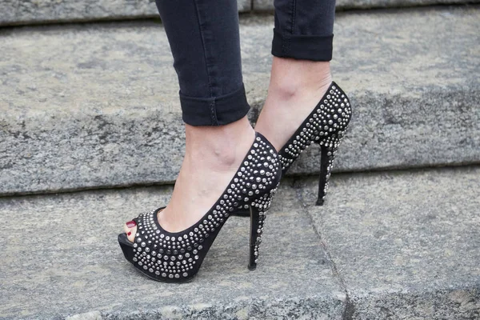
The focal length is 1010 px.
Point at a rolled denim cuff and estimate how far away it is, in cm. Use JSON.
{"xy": [214, 109], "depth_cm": 121.7}
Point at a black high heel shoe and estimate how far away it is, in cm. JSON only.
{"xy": [202, 235], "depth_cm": 129.5}
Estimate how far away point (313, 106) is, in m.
1.417
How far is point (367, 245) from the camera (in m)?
1.405
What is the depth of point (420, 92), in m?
1.548
